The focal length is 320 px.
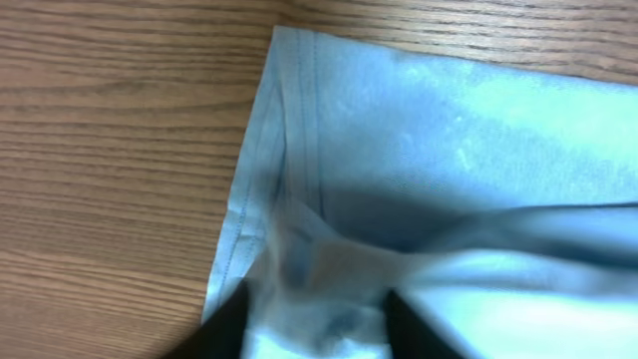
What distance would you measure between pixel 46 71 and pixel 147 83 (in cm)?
5.6

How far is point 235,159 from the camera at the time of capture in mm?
172

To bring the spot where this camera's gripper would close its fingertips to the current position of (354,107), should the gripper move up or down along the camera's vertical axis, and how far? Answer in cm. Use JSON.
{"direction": "up", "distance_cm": 6.8}

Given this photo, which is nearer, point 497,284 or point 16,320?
point 497,284

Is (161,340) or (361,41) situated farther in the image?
(161,340)

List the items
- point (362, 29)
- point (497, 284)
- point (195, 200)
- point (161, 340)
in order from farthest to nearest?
point (161, 340) → point (195, 200) → point (497, 284) → point (362, 29)

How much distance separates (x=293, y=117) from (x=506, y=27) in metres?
0.100

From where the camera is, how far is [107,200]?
19.3cm

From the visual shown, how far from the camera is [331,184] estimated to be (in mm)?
166

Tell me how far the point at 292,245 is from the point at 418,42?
0.114 metres

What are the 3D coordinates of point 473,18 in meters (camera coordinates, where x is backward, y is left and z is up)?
(-0.135, -0.064, 0.068)

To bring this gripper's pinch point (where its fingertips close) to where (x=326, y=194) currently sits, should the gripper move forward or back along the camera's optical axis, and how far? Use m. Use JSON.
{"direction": "forward", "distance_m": 0.072}

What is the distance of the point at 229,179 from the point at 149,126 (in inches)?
2.00

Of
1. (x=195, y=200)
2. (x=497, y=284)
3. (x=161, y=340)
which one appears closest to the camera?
(x=497, y=284)

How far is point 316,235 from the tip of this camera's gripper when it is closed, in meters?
0.076

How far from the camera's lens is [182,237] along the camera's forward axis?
19.6 cm

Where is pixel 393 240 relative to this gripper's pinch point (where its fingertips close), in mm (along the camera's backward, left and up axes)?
(-75, -40, 2)

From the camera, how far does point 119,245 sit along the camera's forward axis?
20.5 cm

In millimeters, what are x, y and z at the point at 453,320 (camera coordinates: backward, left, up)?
(-174, -72, -76)

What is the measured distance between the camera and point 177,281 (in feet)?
0.689

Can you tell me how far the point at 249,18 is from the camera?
5.74 inches

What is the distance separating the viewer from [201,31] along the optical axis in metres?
0.151

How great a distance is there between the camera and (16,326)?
24.7cm

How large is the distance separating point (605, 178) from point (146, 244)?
251 mm

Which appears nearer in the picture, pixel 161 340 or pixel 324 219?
pixel 324 219

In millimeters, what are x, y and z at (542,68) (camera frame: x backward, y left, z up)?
(-139, -97, 48)

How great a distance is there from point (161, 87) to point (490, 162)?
0.543ft
